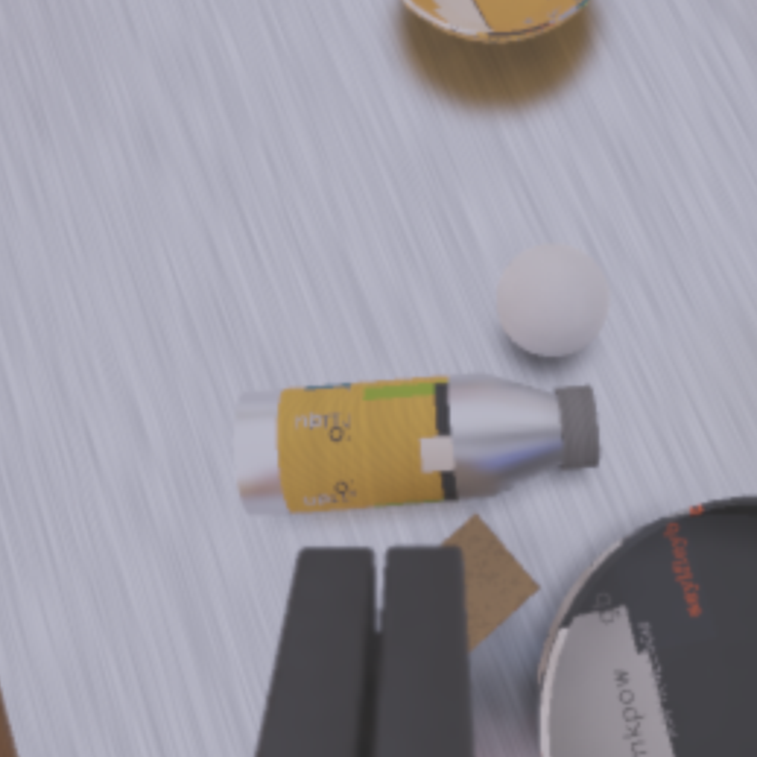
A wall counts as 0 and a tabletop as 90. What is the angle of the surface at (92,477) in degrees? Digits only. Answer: 90
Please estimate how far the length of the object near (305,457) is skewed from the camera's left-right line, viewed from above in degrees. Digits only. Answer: 3
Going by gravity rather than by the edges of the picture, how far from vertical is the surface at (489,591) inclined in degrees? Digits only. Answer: 90
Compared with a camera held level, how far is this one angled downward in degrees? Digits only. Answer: 78
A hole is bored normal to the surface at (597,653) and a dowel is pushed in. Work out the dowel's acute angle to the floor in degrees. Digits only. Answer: 90
